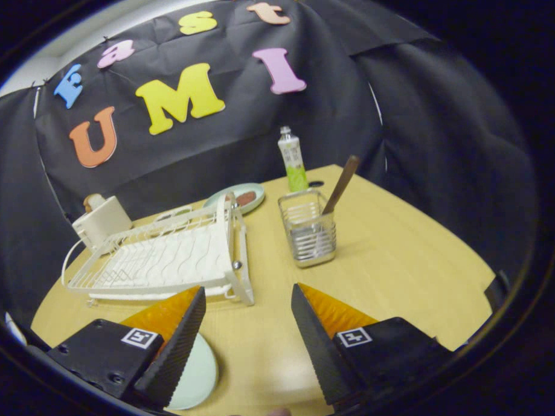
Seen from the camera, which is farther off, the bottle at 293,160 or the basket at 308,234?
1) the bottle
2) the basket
1)
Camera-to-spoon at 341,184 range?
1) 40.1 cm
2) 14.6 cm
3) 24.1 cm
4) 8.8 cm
3)
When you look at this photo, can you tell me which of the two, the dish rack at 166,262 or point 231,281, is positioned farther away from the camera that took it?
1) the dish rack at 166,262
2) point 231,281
1)
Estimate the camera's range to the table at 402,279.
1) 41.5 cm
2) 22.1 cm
2)
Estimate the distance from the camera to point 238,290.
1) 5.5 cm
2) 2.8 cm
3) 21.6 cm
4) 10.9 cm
3)
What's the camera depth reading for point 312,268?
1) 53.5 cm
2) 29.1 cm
2)
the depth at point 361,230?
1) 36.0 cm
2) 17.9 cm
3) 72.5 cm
1)
